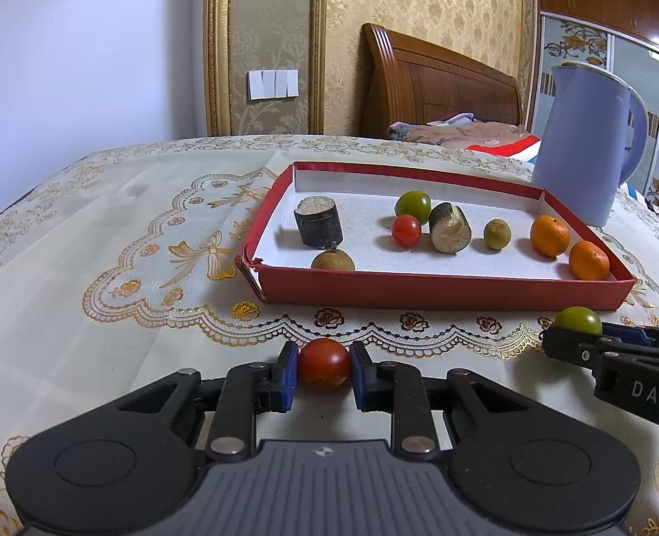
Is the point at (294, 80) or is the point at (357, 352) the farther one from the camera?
The point at (294, 80).
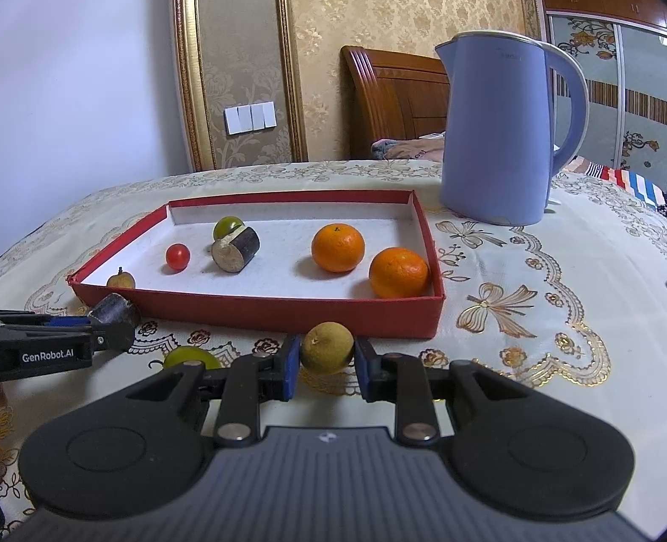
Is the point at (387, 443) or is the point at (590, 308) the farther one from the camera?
The point at (590, 308).
